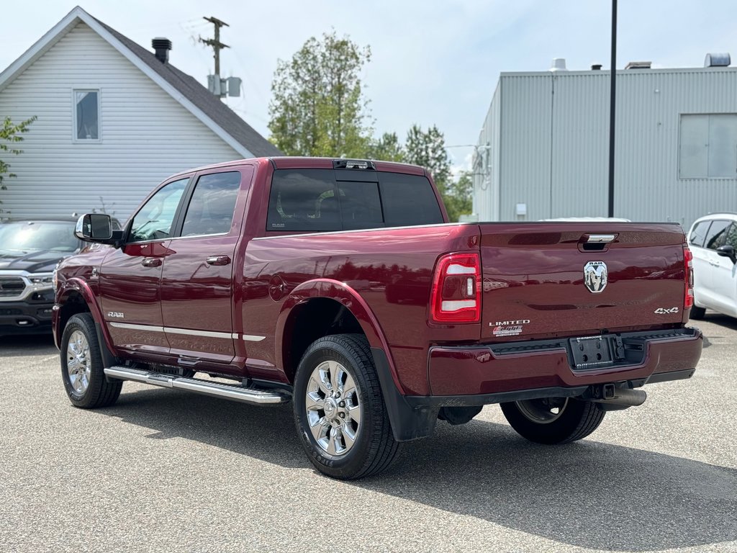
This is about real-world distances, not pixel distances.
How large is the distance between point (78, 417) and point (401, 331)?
151 inches

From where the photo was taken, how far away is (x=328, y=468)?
17.2 ft

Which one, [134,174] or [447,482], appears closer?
[447,482]

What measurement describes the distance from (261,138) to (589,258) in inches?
1210

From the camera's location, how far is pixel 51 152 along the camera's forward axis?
80.8 feet

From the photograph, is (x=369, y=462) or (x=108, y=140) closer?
(x=369, y=462)

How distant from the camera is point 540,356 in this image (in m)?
4.59

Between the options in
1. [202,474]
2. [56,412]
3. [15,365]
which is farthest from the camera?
[15,365]

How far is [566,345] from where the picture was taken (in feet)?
15.6

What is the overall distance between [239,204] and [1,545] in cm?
281

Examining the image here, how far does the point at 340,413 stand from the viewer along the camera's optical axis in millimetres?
5195

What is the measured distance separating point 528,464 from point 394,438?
44.4 inches

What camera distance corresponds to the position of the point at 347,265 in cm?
509

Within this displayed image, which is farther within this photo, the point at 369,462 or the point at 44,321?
the point at 44,321

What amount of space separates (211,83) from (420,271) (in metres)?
32.4

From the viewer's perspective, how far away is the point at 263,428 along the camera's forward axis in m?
6.86

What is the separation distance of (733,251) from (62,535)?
1112 centimetres

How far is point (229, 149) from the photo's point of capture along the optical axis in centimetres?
2408

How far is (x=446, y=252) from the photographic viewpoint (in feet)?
14.7

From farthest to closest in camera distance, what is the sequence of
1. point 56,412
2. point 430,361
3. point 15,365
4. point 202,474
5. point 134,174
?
point 134,174
point 15,365
point 56,412
point 202,474
point 430,361

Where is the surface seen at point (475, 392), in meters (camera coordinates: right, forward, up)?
(0.54, 4.49, -0.59)

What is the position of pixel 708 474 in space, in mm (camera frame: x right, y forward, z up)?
(2061, 5340, -1202)

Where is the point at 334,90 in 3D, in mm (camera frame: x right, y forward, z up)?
(-1902, 49000, 10348)
